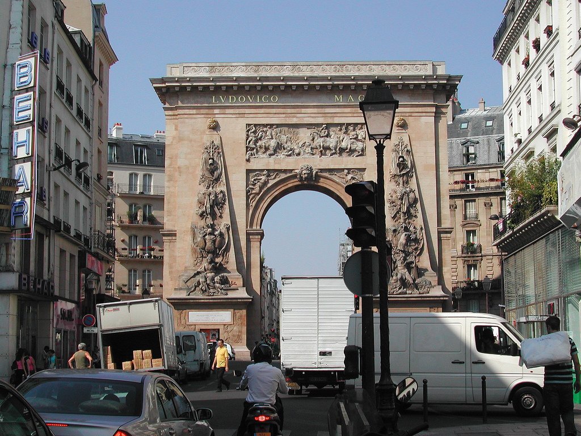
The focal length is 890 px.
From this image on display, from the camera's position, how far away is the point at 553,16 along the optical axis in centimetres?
3083

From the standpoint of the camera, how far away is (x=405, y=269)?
42.6 metres

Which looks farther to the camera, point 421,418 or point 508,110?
point 508,110

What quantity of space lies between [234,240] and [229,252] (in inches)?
27.0

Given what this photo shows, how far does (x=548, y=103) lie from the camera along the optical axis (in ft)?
104

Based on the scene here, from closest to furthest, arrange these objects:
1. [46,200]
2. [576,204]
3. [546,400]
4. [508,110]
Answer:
[546,400] → [576,204] → [46,200] → [508,110]

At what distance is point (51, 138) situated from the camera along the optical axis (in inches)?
1254

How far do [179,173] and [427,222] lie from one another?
12.5m

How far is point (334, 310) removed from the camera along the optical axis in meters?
25.2

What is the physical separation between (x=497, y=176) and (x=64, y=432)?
6104 cm

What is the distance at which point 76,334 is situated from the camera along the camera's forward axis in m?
37.1

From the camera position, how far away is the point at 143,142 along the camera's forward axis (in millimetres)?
70188

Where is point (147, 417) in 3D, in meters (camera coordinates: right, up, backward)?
(-1.23, -1.72, -7.62)

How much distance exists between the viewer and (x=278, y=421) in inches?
394

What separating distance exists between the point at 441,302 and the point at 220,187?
39.7ft

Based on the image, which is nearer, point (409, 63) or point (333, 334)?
point (333, 334)

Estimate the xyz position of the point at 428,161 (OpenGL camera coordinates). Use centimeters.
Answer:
(686, 280, -4400)

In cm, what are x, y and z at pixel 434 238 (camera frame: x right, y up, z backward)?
(712, -102, -4366)

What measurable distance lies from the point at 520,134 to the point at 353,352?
29.7 meters

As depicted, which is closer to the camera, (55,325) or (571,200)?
(571,200)

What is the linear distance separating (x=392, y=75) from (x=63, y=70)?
16.8 meters

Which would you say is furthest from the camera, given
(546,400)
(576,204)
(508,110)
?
(508,110)

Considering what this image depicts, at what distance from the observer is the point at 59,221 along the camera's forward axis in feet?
108
